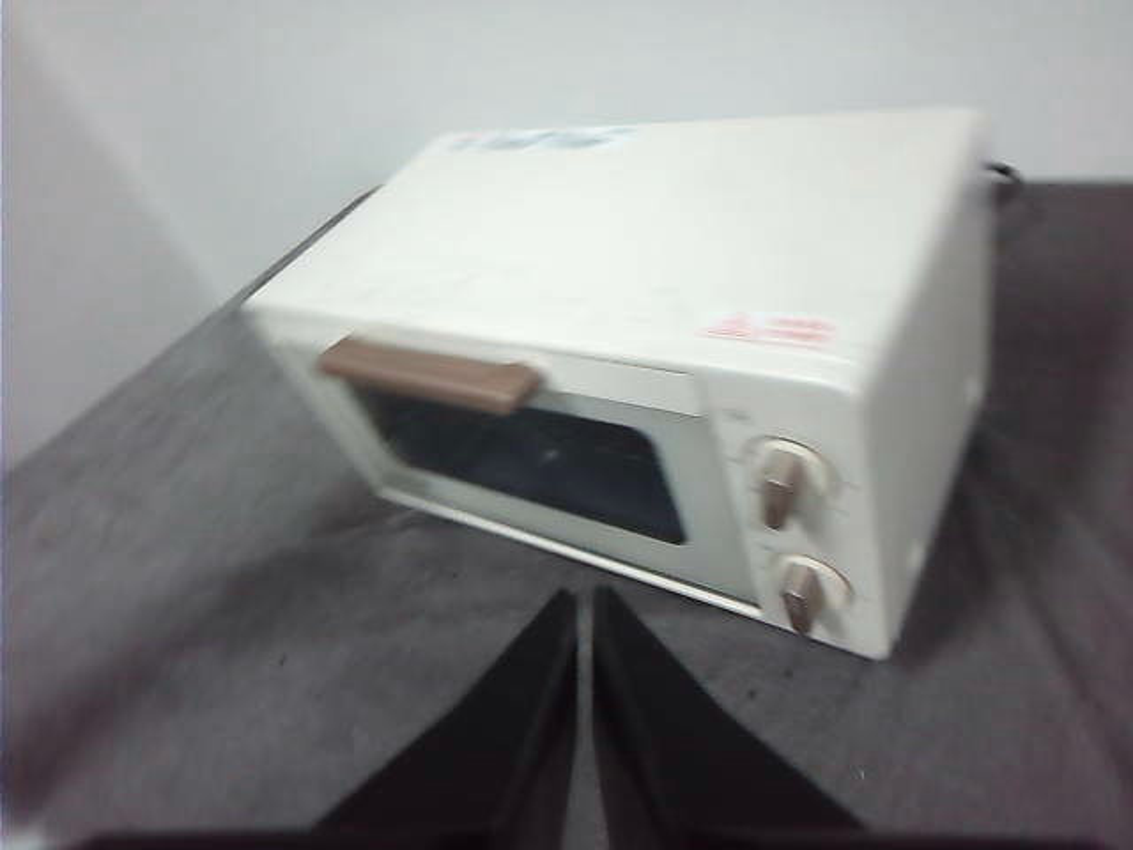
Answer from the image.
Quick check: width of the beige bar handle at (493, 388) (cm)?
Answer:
2.4 cm
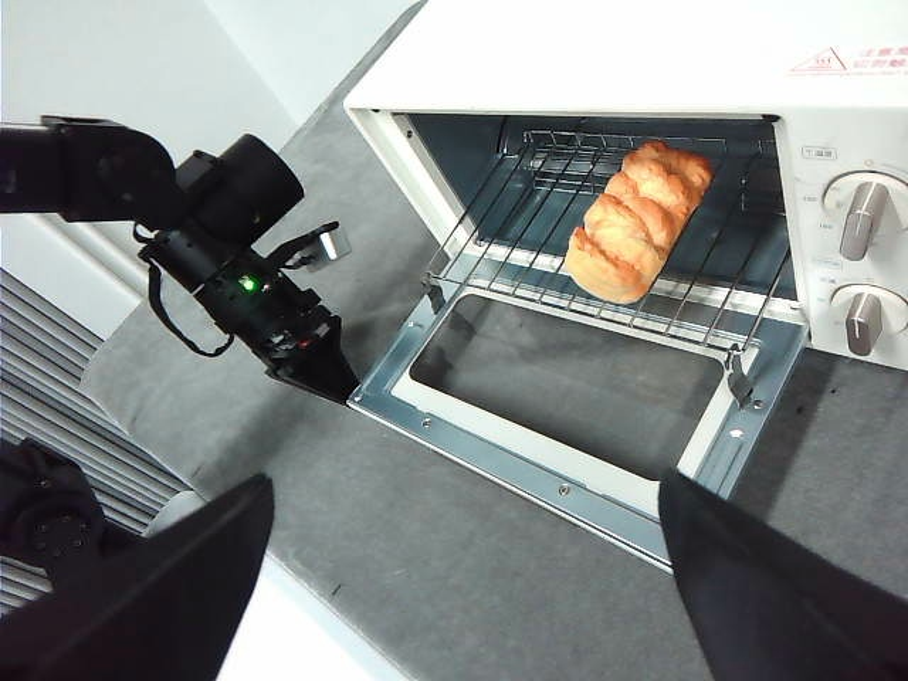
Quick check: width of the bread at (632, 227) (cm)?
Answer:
5.0 cm
